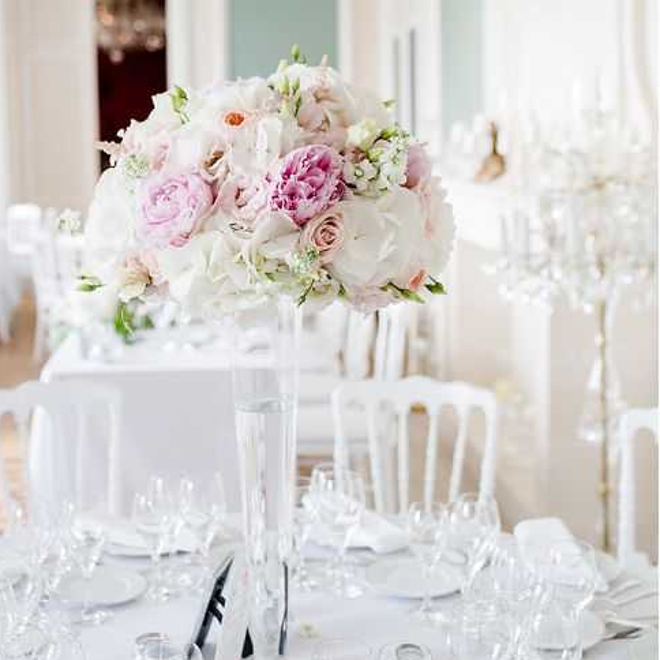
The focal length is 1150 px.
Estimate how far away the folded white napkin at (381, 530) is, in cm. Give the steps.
Opposite edges: (347, 541), (408, 540)
Physical span ≈ 11.9 cm
Span in pixels = √((408 − 347)² + (541 − 540)²) = 61 px
Depth = focal length × physical span / span in pixels = 1150 × 11.9 / 61 = 224.3 cm
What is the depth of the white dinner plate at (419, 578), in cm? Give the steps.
Opposite edges: (365, 573), (461, 587)
Physical span ≈ 17.4 cm
Span in pixels = √((461 − 365)² + (587 − 573)²) = 97 px
Depth = focal length × physical span / span in pixels = 1150 × 17.4 / 97 = 206.3 cm
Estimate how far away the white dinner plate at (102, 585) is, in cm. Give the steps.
Opposite edges: (60, 586), (145, 585)
Physical span ≈ 15.3 cm
Span in pixels = √((145 − 60)² + (586 − 585)²) = 85 px
Depth = focal length × physical span / span in pixels = 1150 × 15.3 / 85 = 207.0 cm
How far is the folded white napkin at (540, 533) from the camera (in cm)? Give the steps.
Opposite edges: (513, 532), (572, 533)
Physical span ≈ 11.3 cm
Span in pixels = √((572 − 513)² + (533 − 532)²) = 59 px
Depth = focal length × physical span / span in pixels = 1150 × 11.3 / 59 = 220.3 cm
